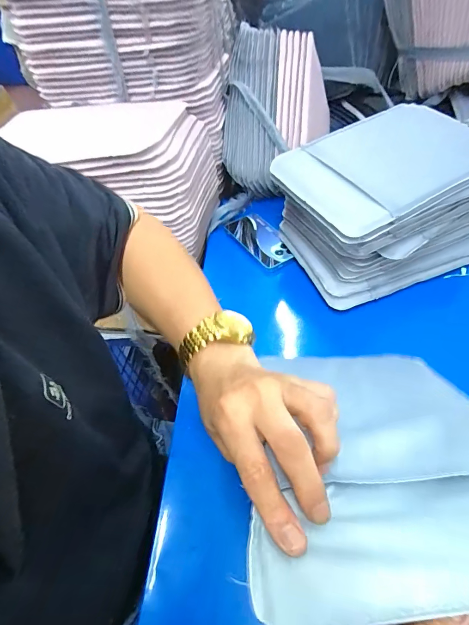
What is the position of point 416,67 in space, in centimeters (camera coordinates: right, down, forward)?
(46.8, -60.6, 85.4)

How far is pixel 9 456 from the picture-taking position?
0.647 ft

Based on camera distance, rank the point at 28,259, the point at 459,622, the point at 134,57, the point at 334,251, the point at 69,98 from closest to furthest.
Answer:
the point at 459,622, the point at 28,259, the point at 334,251, the point at 134,57, the point at 69,98

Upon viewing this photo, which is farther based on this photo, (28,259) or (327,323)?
(327,323)

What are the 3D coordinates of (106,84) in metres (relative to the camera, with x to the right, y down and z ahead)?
(-0.211, -0.395, 0.694)

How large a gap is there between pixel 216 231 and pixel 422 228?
39.2 centimetres

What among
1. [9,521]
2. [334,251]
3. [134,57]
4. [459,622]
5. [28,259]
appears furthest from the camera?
[134,57]

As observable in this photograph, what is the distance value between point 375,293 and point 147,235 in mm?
358

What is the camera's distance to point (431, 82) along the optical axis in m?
0.85

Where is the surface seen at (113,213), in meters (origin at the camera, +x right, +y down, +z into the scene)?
(-0.107, -0.090, 0.361)

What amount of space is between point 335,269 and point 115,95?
511 millimetres

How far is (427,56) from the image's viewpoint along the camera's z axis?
31.61 inches

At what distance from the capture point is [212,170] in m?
0.73

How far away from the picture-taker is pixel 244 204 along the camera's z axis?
2.498 ft

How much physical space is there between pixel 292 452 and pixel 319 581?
0.06 meters

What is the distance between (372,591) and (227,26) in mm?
1311

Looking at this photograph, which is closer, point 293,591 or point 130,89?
point 293,591

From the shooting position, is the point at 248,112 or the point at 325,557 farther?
the point at 248,112

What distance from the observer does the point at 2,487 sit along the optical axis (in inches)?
7.73

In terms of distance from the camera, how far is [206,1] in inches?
24.98

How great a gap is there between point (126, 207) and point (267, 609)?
0.35 meters

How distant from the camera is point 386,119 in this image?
0.60 m

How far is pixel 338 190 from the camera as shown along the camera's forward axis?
1.625 ft
